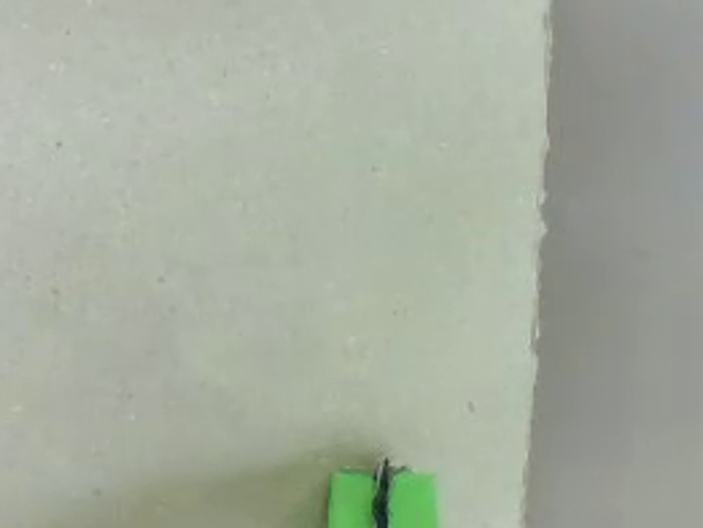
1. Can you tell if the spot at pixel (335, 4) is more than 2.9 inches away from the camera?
yes
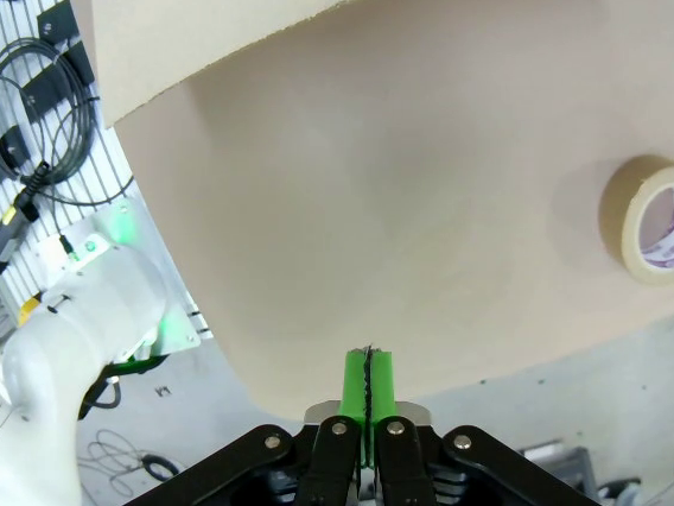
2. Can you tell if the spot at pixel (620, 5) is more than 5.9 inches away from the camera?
yes
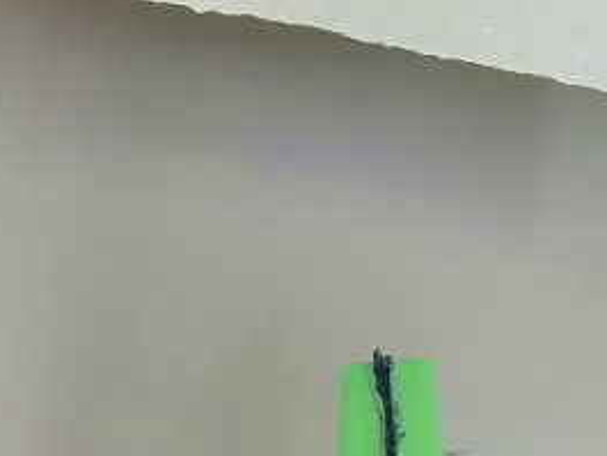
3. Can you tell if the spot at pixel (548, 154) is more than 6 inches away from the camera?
yes
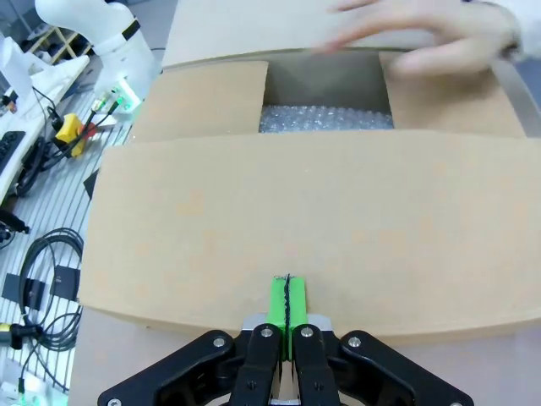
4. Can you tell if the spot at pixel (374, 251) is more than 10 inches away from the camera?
no
